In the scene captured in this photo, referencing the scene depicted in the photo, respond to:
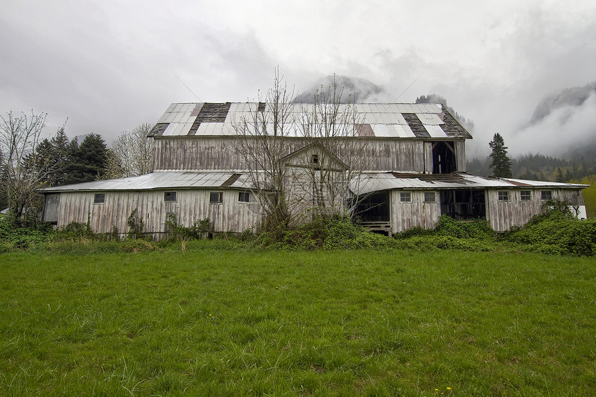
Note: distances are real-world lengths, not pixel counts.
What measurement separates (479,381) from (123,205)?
21.3 m

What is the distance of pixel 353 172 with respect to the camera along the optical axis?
1900 cm

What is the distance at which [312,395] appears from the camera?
3.46m

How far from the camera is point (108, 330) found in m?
5.16

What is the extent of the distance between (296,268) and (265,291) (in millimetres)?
2787

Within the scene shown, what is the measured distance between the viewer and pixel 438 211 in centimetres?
1927

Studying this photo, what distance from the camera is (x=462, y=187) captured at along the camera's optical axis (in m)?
19.1

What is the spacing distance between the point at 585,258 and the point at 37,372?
16.1 meters

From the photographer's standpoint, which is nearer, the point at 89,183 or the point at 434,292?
the point at 434,292

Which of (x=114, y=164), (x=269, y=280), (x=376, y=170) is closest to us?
(x=269, y=280)

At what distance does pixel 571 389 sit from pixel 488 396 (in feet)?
3.11

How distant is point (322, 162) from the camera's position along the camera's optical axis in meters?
16.9

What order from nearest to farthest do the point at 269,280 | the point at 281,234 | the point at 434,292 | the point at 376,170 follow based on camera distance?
the point at 434,292 → the point at 269,280 → the point at 281,234 → the point at 376,170

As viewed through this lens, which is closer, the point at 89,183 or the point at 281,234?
the point at 281,234

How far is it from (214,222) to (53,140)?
3387 cm

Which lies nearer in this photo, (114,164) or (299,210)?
(299,210)

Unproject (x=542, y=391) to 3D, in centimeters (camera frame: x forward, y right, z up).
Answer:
(344, 271, -215)

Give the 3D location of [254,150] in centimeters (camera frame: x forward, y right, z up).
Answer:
(1702, -238, 263)

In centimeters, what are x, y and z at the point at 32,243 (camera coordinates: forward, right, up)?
(1608, -1380, -234)

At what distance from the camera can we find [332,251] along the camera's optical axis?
13.7 metres

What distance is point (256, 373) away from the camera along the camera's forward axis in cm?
377

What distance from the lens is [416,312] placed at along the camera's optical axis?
594 cm

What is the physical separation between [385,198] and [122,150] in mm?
32667
